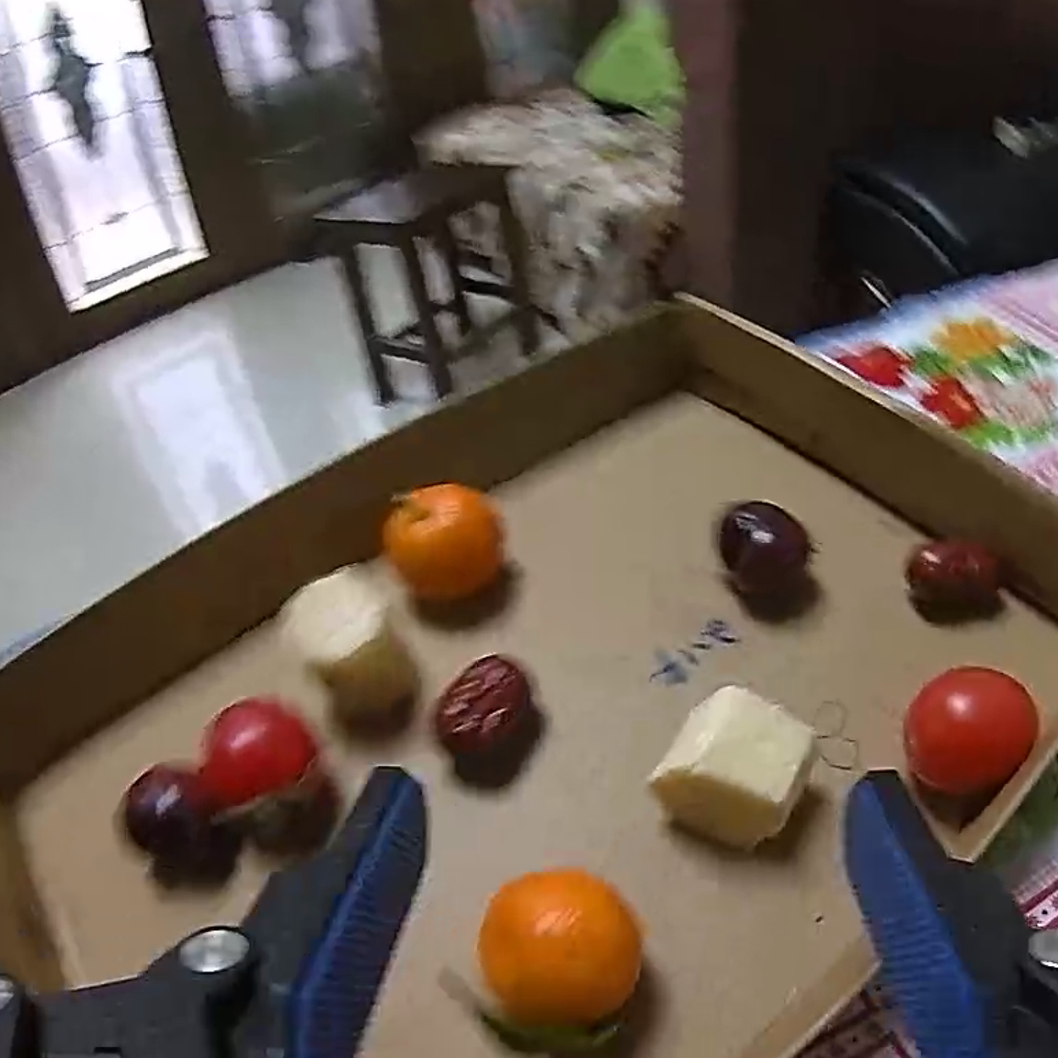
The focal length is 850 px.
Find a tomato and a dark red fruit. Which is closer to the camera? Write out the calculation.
Tomato: at (969, 725), depth ≈ 18.4 cm
Dark red fruit: at (764, 546), depth ≈ 23.6 cm
Comparison: 18.4 < 23.6
Closer: tomato
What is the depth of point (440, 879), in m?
0.190
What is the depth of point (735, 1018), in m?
0.163
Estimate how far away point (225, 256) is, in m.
2.639
